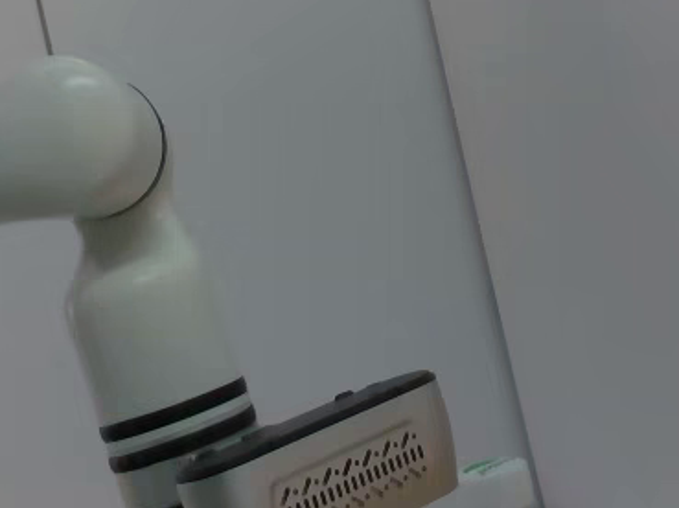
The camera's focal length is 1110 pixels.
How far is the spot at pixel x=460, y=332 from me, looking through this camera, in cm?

101.7 cm

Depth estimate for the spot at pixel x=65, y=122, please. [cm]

39.3 cm

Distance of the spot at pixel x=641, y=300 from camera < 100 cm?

yep

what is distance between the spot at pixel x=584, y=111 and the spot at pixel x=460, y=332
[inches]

10.7 in

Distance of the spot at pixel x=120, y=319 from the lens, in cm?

41.5 cm

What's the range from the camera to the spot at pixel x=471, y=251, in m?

1.025 m

